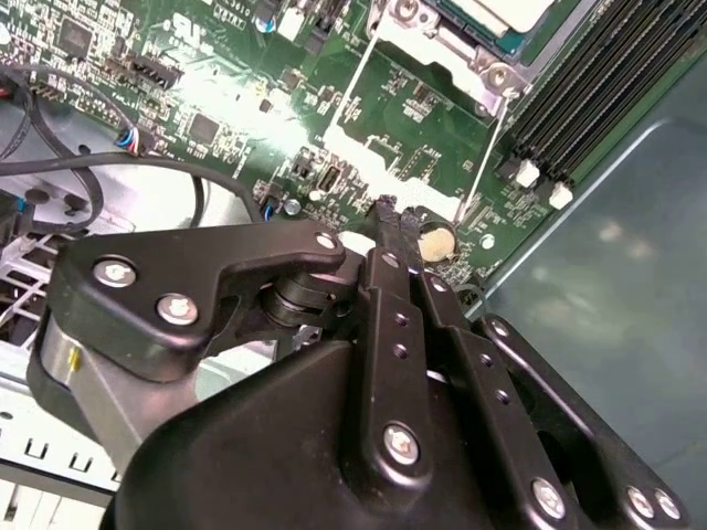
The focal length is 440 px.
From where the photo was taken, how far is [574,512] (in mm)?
66

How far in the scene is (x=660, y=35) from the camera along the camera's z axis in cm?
17.2

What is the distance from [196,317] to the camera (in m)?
0.07

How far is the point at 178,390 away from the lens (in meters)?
0.07

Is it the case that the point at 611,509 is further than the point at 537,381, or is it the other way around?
the point at 537,381

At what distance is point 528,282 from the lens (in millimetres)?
214

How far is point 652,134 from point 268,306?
0.593 feet

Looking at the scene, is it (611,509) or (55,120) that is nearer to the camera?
(611,509)

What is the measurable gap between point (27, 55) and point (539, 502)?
0.23 meters

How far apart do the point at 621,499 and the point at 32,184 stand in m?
0.27

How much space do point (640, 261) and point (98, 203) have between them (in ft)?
0.76

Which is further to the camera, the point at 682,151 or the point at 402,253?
the point at 682,151

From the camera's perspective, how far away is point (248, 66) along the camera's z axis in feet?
0.59

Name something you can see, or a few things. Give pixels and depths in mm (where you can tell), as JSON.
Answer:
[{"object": "motherboard", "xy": [431, 123], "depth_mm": 194}, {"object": "cpu", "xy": [503, 12]}, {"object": "thin locking lever", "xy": [486, 149]}]

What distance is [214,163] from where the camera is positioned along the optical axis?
0.20 meters

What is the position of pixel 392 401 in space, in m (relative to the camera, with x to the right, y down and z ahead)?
(0.007, 0.022, 0.069)

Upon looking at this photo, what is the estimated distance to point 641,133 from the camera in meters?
0.19

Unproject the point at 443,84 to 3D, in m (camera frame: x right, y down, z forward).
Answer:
(0.039, -0.076, 0.185)
